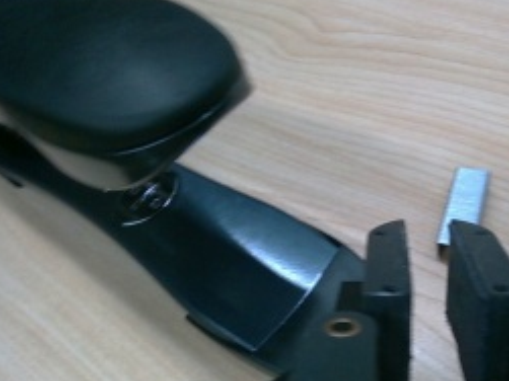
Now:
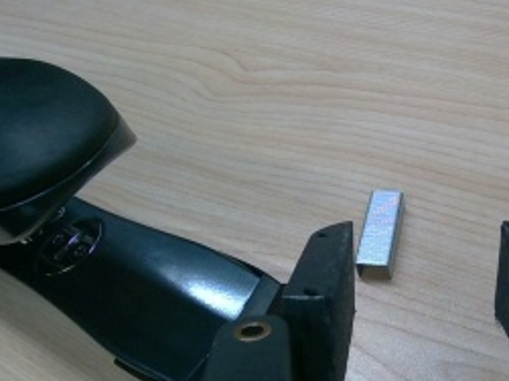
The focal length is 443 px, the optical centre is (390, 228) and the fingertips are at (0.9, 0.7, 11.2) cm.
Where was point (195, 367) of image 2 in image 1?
[269, 335]
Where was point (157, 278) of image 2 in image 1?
[232, 239]
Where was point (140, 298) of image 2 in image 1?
[215, 257]
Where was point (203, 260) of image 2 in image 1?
[279, 224]
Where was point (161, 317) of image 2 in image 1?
[235, 278]
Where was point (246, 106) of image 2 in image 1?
[321, 68]
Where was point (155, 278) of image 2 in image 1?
[230, 239]
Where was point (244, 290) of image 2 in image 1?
[320, 259]
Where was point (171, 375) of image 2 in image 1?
[243, 338]
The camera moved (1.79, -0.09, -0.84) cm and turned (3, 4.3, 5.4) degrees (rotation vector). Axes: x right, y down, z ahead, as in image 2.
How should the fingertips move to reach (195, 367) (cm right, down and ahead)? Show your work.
Match in image 1: (269, 335)
Lens distortion: small
With the camera's turn undone = (269, 335) rotated by (-3, -4.3, -5.4) degrees = (243, 376)
Parallax in x = 243 - 195 = 48 px
Pixels from centre = 243 - 390 = -147 px
Depth = (focal length * move right - pixels from centre * move ahead) / parallax = (443 * 1.79 - (-147) * (-0.84)) / 48 = (792.97 - 123.48) / 48 = 669.49 / 48 = 13.9 cm
Right of the camera = (x - centre x) * depth / focal length = (195 - 390) * 13.9 / 443 = -6.1 cm
Down from the camera = (y - centre y) * depth / focal length = (367 - 228) * 13.9 / 443 = 4.4 cm
Offset = (right, down, depth) - fingertips = (-6.1, 4.4, 13.9) - (0.9, 0.7, 11.2) = (-7.0, 3.7, 2.7) cm
Would the fingertips close on that exact spot? no
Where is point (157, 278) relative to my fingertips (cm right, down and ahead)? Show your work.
Match in image 1: (232, 239)
Lens distortion: small
With the camera's turn undone = (232, 239) rotated by (-3, -4.3, -5.4) degrees = (196, 280)
Parallax in x = 196 - 157 = 39 px
Pixels from centre = 196 - 390 = -194 px
Depth = (focal length * move right - pixels from centre * move ahead) / parallax = (443 * 1.79 - (-194) * (-0.84)) / 39 = (792.97 - 162.96) / 39 = 630.01 / 39 = 16.2 cm
Right of the camera = (x - centre x) * depth / focal length = (157 - 390) * 16.2 / 443 = -8.5 cm
Down from the camera = (y - centre y) * depth / focal length = (278 - 228) * 16.2 / 443 = 1.8 cm
Offset = (right, down, depth) - fingertips = (-8.5, 1.8, 16.2) - (0.9, 0.7, 11.2) = (-9.4, 1.1, 5.0) cm
Would the fingertips close on that exact spot? no
